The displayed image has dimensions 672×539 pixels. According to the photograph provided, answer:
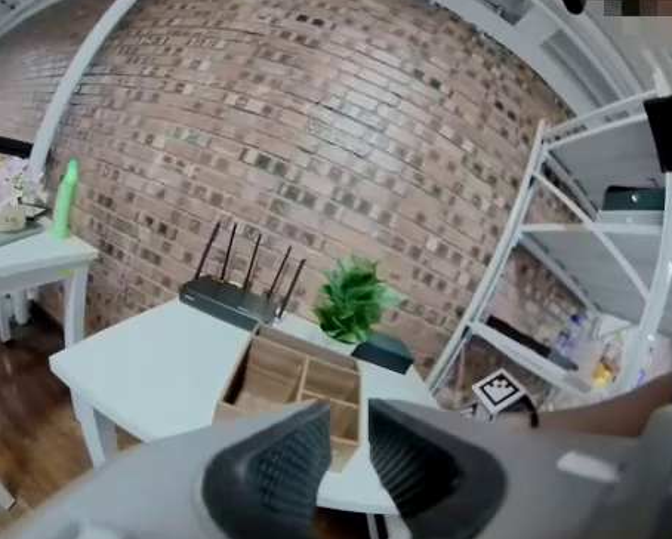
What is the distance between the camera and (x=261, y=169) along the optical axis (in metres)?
0.718

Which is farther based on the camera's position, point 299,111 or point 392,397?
point 299,111

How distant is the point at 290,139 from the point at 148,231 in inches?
24.72

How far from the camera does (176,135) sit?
2.212ft

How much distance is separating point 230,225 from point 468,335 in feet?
3.132

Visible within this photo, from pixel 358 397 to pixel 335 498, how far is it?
0.146 m

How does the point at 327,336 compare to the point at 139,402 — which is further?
the point at 327,336

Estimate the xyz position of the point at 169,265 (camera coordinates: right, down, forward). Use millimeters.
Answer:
(-624, -25, 727)

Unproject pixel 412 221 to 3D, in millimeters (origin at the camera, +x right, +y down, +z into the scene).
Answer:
(268, -173, 765)

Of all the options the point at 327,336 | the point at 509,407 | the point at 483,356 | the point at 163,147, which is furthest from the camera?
the point at 483,356

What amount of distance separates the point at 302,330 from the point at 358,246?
13.40 inches

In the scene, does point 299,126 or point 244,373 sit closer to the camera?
point 244,373

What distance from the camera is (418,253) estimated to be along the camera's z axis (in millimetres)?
779

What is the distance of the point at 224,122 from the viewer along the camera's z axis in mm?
686

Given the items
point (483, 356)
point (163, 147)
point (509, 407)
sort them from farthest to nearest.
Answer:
1. point (483, 356)
2. point (163, 147)
3. point (509, 407)

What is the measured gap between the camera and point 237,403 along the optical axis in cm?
29.3

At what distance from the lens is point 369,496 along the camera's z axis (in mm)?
216

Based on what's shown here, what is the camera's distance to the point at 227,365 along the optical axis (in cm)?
37.3

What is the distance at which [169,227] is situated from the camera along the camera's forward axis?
71.3 cm

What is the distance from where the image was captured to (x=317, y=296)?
77.6 centimetres

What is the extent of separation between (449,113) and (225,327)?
3.419ft

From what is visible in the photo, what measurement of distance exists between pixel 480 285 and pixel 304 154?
0.789 m

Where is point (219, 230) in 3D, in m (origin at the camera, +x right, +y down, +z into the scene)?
(-0.404, -0.143, 0.730)
